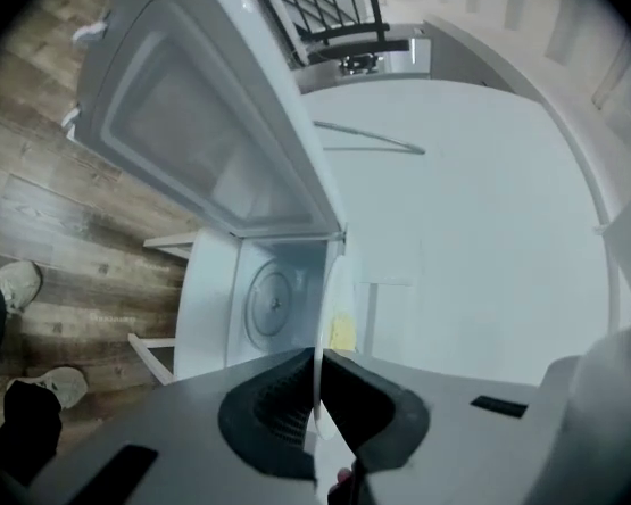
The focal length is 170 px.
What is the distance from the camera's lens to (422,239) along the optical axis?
0.550m

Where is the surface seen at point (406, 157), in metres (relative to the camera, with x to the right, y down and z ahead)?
(0.385, -0.412, 0.642)

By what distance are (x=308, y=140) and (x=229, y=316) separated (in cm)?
37.6

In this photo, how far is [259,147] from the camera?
0.135 m

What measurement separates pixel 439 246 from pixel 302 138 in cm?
60.1

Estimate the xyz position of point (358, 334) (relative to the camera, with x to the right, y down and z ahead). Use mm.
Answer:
(141, 267, 511)

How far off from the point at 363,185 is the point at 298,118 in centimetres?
62.7

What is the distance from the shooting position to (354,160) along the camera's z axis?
0.714 m

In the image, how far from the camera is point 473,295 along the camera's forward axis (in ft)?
1.466

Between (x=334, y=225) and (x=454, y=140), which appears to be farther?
(x=454, y=140)

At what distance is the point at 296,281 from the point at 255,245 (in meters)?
0.213

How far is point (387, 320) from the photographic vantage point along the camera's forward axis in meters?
0.497

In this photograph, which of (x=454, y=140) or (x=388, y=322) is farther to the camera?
(x=454, y=140)

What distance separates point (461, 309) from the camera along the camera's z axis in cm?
45.0

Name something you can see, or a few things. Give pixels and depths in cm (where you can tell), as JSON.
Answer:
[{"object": "plate", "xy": [325, 320]}, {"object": "empty turntable", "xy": [275, 301], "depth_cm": 43.2}]

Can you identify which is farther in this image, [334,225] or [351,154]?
[351,154]

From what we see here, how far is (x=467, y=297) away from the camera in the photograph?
1.482 ft

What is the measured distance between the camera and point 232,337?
1.085ft
